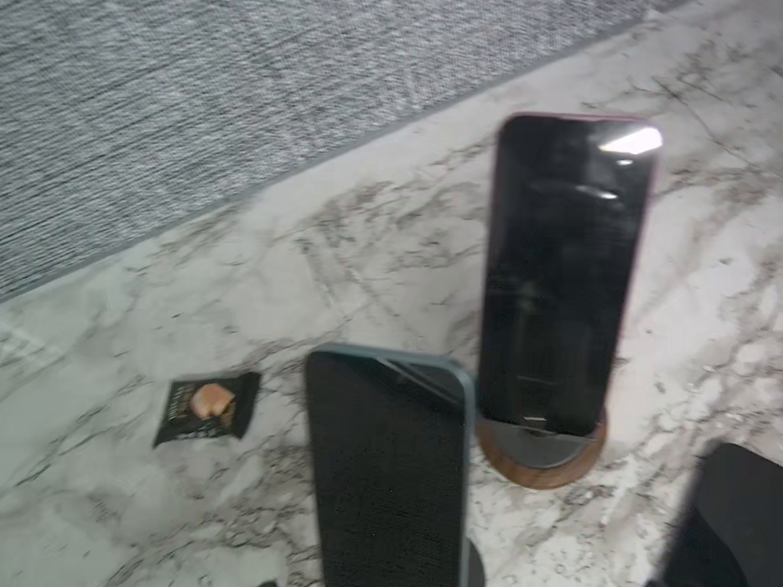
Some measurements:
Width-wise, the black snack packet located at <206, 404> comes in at 4 centimetres.
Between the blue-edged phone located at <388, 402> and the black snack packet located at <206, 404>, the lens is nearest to the blue-edged phone.
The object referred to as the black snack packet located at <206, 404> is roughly 7 centimetres long.
